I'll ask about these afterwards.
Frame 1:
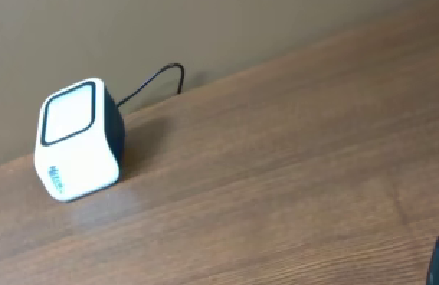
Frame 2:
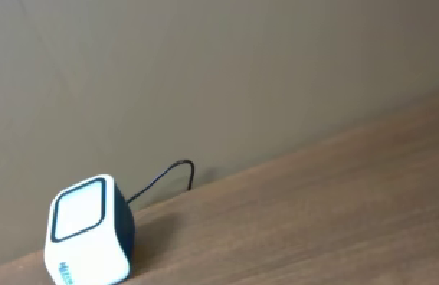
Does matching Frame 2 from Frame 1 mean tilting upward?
yes
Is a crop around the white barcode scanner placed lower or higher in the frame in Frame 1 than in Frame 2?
higher
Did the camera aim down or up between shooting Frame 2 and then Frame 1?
down
